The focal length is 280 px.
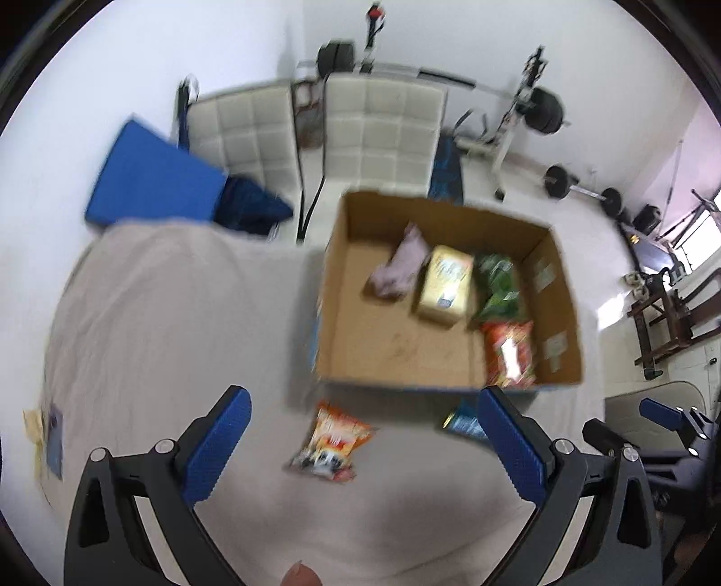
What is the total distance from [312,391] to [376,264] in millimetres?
212

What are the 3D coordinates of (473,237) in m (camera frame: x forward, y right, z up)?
(0.409, 0.178, 0.107)

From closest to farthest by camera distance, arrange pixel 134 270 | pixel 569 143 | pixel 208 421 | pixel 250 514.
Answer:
pixel 208 421 → pixel 250 514 → pixel 134 270 → pixel 569 143

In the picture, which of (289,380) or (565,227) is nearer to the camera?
(289,380)

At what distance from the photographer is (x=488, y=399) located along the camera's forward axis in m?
0.09

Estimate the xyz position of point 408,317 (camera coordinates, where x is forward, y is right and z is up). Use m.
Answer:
(0.393, 0.067, -0.019)

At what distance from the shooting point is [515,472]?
0.222 feet

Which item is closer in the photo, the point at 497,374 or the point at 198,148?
the point at 497,374

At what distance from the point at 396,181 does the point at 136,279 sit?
0.88 meters

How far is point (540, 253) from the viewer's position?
38.3cm

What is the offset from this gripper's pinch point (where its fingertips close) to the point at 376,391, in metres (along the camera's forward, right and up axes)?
(0.218, 0.018, -0.079)

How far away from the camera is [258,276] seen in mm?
411

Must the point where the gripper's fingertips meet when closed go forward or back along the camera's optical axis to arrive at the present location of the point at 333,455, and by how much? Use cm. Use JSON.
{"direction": "forward", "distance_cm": 15.6}

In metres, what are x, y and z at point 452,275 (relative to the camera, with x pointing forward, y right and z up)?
(0.377, 0.129, 0.041)

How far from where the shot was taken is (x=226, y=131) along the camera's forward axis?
0.69 metres

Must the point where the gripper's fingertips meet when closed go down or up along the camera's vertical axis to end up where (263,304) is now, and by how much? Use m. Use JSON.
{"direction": "up", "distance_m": 0.036}

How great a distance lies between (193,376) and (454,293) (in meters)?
0.39

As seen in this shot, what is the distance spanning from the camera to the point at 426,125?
0.75 meters

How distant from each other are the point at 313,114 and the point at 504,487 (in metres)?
2.01

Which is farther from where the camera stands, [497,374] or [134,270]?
[134,270]

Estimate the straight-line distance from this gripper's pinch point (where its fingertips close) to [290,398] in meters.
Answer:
0.24

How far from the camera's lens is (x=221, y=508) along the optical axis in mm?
258

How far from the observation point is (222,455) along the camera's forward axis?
0.07m

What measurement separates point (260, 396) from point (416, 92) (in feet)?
2.95

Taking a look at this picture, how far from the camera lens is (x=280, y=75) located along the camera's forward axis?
3.743ft

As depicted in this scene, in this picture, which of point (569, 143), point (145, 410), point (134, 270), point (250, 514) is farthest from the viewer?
point (569, 143)

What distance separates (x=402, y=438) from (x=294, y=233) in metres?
0.70
